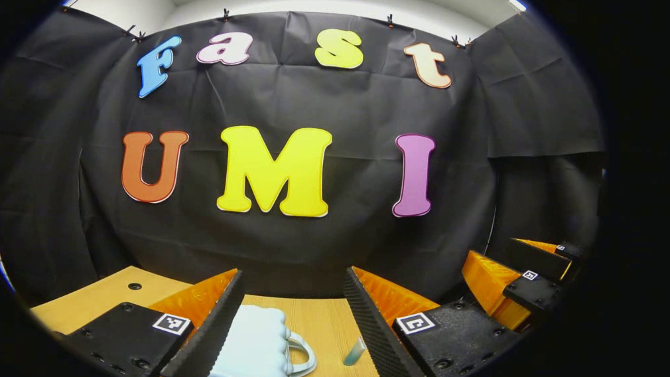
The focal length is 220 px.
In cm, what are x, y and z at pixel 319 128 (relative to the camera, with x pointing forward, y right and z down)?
(52.5, -3.7, -17.7)

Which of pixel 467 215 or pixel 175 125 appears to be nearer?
pixel 175 125

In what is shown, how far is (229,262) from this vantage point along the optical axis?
0.514m

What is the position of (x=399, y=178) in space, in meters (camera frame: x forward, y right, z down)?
(0.575, 0.184, -0.031)

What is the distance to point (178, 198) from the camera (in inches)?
18.59

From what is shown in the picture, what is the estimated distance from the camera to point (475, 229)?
2.119 feet

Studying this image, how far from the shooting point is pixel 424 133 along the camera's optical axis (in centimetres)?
58.7

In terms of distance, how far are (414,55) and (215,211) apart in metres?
0.891

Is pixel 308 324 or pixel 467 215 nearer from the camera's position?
pixel 308 324

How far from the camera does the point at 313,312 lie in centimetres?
48.1

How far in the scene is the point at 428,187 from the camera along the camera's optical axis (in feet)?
1.963

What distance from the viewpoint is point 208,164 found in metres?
0.484

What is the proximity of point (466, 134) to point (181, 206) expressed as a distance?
3.139 feet

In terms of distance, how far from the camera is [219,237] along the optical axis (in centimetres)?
50.5

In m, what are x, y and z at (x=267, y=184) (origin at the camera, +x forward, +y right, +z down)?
(0.509, -0.169, -0.010)

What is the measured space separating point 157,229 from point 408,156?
31.47 inches

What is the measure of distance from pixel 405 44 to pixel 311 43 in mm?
366

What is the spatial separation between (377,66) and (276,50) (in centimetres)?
31.7

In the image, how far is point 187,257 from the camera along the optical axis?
0.486m

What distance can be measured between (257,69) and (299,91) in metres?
0.152
